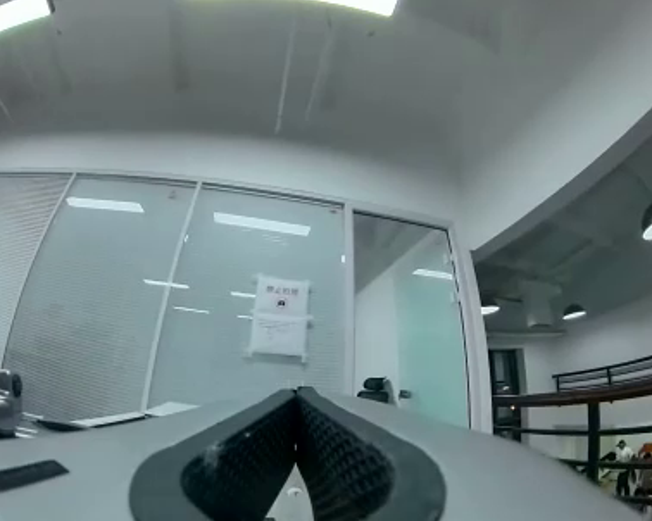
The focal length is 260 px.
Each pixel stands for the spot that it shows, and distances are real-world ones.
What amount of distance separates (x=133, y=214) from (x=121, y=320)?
73.2cm

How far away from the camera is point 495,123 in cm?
183.5

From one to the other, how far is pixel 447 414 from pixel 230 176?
238.4 cm

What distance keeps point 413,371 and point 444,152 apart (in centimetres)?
218.6

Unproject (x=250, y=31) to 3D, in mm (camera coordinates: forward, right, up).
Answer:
(1713, -580, 1925)

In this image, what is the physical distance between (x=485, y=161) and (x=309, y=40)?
176.4 cm

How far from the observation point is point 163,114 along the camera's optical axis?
1.92 m

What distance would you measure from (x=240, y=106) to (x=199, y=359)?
2211 millimetres

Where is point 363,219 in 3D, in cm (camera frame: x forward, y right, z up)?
(199.7, 28.7, 31.1)

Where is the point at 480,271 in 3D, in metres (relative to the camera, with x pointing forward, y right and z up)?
(4.329, 2.731, -0.194)

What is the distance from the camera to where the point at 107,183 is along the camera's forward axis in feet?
5.02

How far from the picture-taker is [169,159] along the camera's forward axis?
5.692 feet

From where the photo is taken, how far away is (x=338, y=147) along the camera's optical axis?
219.5cm

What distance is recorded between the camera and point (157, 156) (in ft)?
5.65

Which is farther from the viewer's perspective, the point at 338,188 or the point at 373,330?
the point at 373,330

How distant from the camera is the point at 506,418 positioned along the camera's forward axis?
15.672 feet

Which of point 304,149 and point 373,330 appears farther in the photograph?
point 373,330

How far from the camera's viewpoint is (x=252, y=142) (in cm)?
199.8

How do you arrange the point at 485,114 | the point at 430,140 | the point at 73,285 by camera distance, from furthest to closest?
1. the point at 430,140
2. the point at 485,114
3. the point at 73,285

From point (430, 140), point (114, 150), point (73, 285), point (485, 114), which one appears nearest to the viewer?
point (73, 285)

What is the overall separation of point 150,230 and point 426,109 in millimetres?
2715

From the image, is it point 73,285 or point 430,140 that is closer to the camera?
point 73,285

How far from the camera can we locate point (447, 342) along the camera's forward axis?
1877mm
